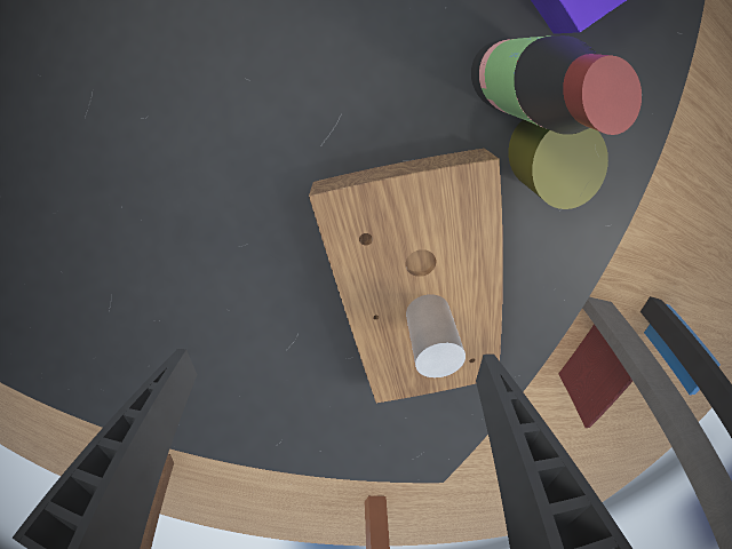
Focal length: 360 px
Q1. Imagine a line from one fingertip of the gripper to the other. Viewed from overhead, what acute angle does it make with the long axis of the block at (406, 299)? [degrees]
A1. 78°.

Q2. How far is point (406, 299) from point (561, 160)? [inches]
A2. 5.2 inches.

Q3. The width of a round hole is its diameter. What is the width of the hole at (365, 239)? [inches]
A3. 0.3 inches.

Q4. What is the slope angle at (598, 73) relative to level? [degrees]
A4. 0°.

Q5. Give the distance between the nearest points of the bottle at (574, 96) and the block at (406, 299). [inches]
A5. 1.1 inches.

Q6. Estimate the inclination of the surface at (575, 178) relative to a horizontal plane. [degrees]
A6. 0°.

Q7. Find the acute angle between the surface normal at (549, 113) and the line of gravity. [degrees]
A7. 65°.

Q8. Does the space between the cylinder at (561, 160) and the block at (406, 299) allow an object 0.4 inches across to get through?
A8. Yes.

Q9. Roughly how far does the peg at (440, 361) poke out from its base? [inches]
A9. 1.9 inches.

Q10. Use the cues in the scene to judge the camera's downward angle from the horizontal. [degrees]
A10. 57°.

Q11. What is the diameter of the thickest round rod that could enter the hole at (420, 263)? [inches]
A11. 0.8 inches.

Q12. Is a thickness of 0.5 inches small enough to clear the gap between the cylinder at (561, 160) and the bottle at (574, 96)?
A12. No.

